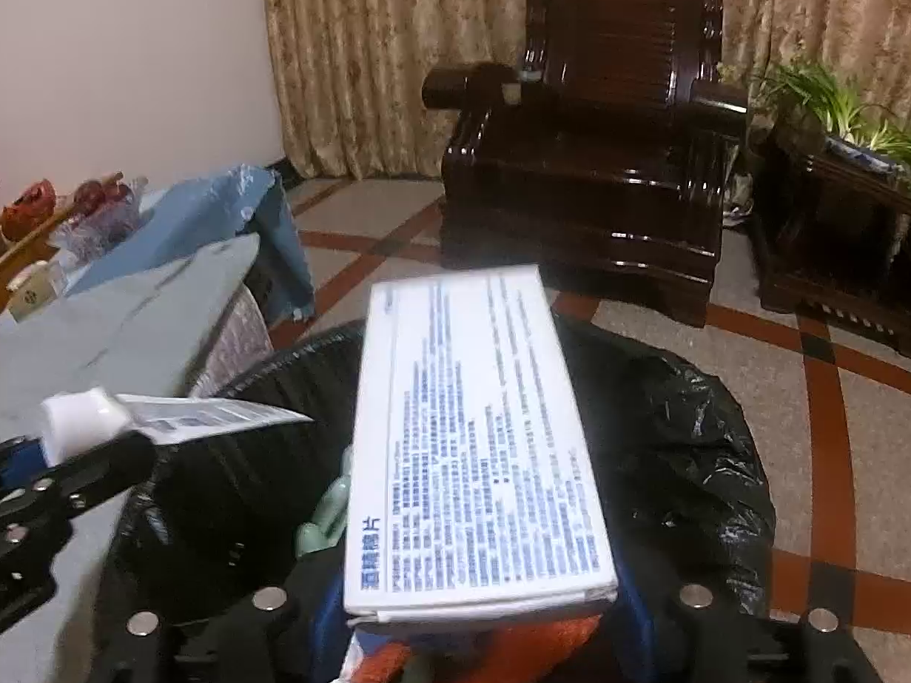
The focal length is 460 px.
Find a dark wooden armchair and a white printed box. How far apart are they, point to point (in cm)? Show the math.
Dark wooden armchair: pixel (585, 163), depth ≈ 107.2 cm
White printed box: pixel (474, 507), depth ≈ 9.5 cm
Difference in the image plane ≈ 68.9 cm
Depth difference = 107.2 - 9.5 = 97.7 cm
Total distance = √(difference in the image plane² + depth difference²) = √(68.9² + 97.7²) = 119.6 cm
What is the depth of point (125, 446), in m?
0.120
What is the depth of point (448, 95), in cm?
102.8
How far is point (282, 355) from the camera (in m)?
0.298
